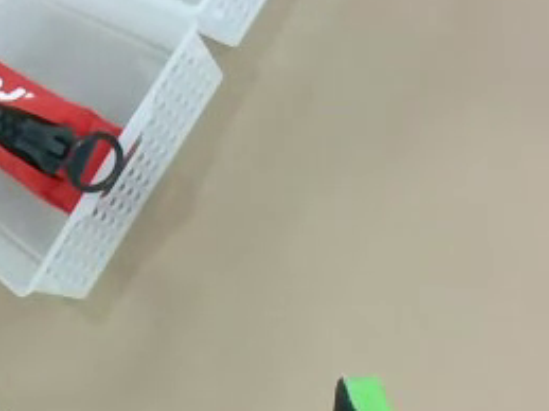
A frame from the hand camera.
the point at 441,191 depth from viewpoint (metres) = 0.472
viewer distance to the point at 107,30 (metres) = 0.599
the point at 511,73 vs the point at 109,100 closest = point at 511,73
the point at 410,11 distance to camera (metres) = 0.513
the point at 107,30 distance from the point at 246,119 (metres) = 0.155
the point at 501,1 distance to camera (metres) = 0.493
